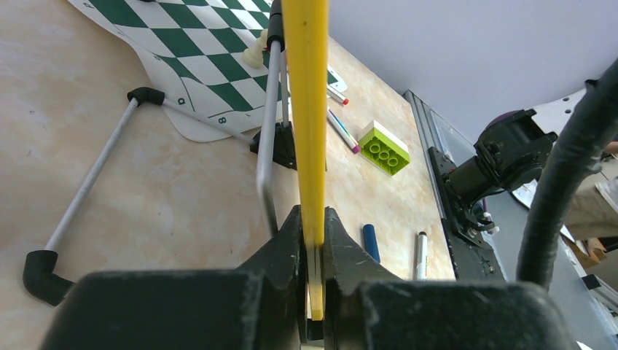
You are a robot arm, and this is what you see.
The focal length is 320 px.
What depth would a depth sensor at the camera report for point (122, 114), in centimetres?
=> 21.6
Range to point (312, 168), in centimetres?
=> 7.7
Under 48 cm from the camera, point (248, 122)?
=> Yes
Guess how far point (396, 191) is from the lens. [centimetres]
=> 40.7
